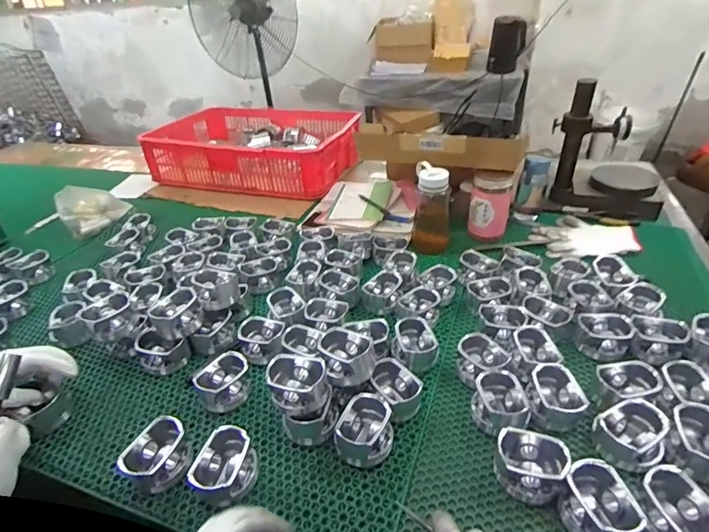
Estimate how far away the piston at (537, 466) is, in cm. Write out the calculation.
Edge pixels: (531, 430), (531, 506)
Real size ≈ 9.0 cm
Apparent size = 506 − 430 = 76 px
Focal length ≈ 410 px
Depth = focal length × real size ÷ apparent size = 410 × 9.0 ÷ 76 = 48.6 cm
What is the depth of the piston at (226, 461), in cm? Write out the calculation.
Edge pixels: (246, 432), (202, 501)
Real size ≈ 9.9 cm
Apparent size = √((246 − 202)² + (501 − 432)²) = 82 px
Depth = focal length × real size ÷ apparent size = 410 × 9.9 ÷ 82 = 49.5 cm
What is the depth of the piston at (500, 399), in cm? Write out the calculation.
Edge pixels: (494, 369), (494, 436)
Real size ≈ 9.1 cm
Apparent size = 436 − 369 = 67 px
Depth = focal length × real size ÷ apparent size = 410 × 9.1 ÷ 67 = 55.7 cm
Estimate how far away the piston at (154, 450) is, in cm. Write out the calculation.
Edge pixels: (179, 419), (123, 476)
Real size ≈ 10.1 cm
Apparent size = √((179 − 123)² + (476 − 419)²) = 80 px
Depth = focal length × real size ÷ apparent size = 410 × 10.1 ÷ 80 = 51.8 cm
